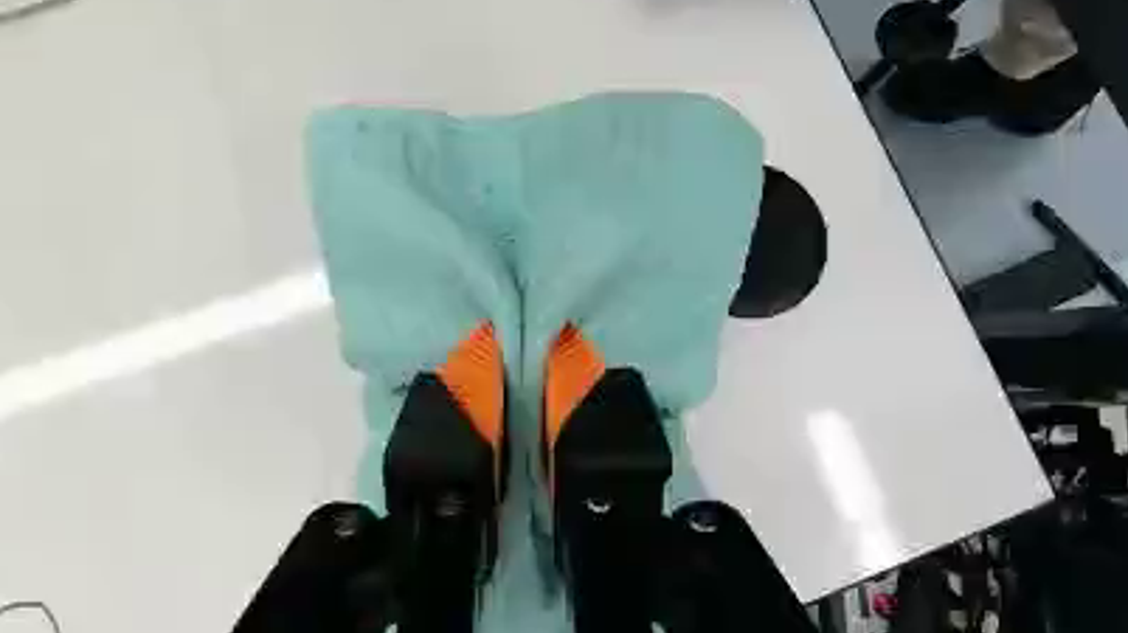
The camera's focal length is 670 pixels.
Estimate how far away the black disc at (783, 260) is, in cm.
37.4
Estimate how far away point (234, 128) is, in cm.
39.4
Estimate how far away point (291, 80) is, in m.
0.399
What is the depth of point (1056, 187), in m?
1.174
